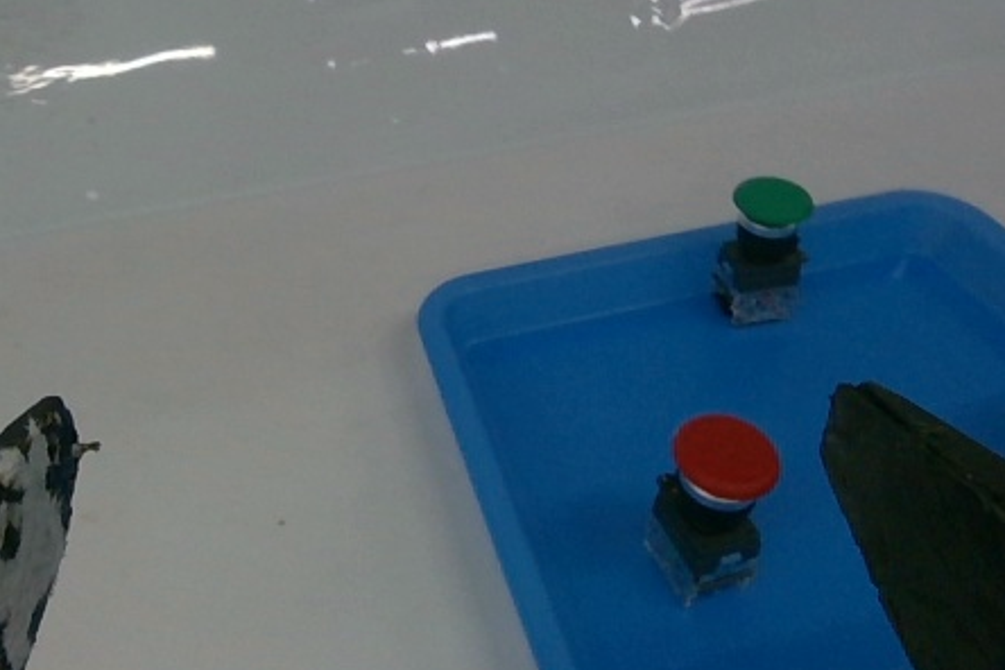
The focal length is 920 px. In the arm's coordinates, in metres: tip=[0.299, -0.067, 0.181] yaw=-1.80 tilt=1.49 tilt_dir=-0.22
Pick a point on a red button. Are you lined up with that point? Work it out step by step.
Red button: pixel (718, 480)
Going straight down, the gripper lands: below the picture
Gap right in the picture ≈ 0.099 m
Gap up in the picture ≈ 0.143 m
Picture right, in the arm's axes = (cos(yaw), sin(yaw)) = (cos(-1.80), sin(-1.80)) = (-0.227, -0.974)
Picture up, in the arm's axes = (-sin(yaw), cos(yaw)) = (0.974, -0.227)
Move = gap right · picture right + gap up · picture up = 0.099 · (-0.227, -0.974) + 0.143 · (0.974, -0.227) = (0.117, -0.129) m
Target = tip + move = (0.299, -0.067) + (0.117, -0.129) = (0.416, -0.196) m
Length of the move = √(0.117² + (-0.129)²) = 0.174 m
Lined up (within 0.02 m)? 0.174 ≥ 0.02, so no
